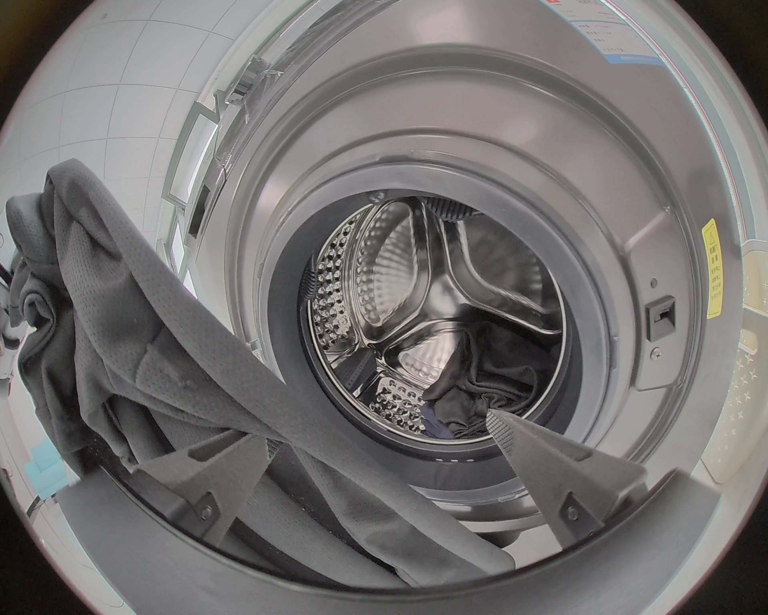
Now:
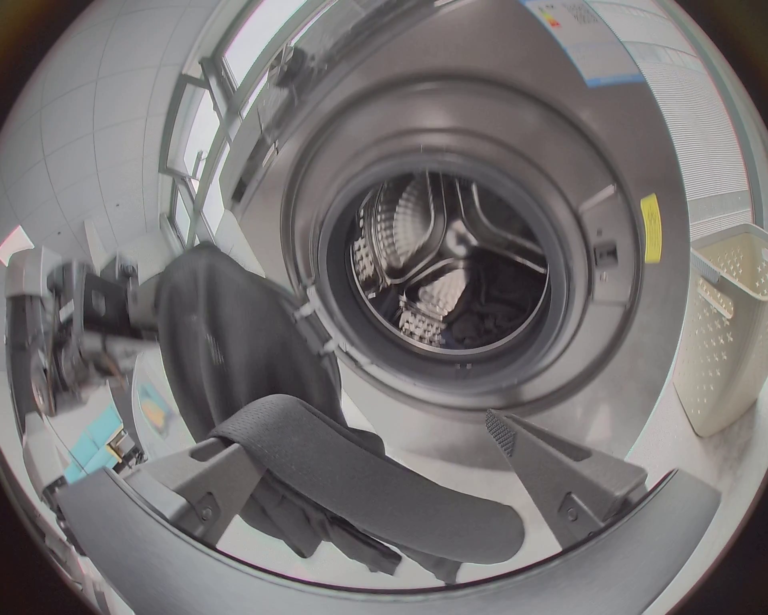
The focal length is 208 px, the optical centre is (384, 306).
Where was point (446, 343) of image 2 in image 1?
[426, 428]
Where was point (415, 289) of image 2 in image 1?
[396, 351]
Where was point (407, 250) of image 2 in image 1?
[388, 306]
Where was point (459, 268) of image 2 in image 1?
[445, 331]
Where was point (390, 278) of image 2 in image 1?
[367, 337]
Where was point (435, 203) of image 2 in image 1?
[419, 255]
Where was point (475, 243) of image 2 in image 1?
[464, 300]
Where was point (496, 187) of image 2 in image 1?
[500, 213]
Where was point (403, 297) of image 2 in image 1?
[382, 360]
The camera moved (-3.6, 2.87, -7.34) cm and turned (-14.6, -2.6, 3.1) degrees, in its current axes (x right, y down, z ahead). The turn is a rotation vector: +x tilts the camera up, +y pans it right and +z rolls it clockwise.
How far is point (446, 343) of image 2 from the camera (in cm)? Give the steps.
In image 1: (426, 428)
Lens distortion: too large to triangulate
Depth by eye ~ 40.2 cm
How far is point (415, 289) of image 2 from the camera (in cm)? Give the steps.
In image 1: (396, 351)
Lens distortion: small
With the camera's turn undone = (396, 351) rotated by (14.6, 2.6, -3.1) degrees = (406, 296)
Parallax in x = 406 - 415 = -9 px, too small to triangulate
Depth by eye ~ 59.8 cm
